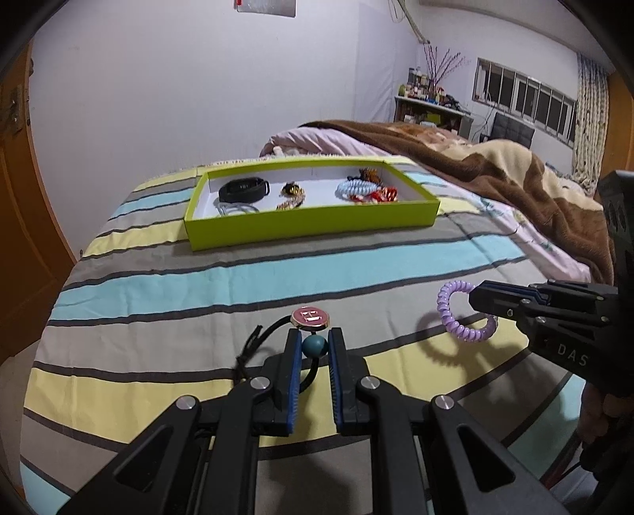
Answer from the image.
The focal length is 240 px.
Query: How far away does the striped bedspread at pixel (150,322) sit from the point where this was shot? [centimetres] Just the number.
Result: 15.5
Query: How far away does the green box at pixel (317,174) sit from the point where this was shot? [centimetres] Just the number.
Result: 34.6
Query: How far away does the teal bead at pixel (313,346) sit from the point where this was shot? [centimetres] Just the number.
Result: 11.1
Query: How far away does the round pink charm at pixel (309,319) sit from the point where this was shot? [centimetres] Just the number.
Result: 12.3
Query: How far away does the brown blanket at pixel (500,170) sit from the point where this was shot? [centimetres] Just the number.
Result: 56.1
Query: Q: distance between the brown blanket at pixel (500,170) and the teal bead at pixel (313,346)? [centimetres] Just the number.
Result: 83.5
